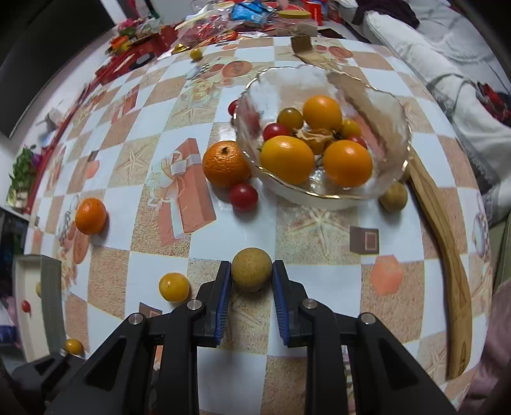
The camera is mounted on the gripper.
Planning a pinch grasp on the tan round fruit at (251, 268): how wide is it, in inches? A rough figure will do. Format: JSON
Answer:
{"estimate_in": 1}
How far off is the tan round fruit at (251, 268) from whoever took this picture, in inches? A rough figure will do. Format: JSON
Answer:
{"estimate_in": 4}
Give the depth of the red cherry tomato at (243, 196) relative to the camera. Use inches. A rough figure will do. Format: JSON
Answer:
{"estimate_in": 5}
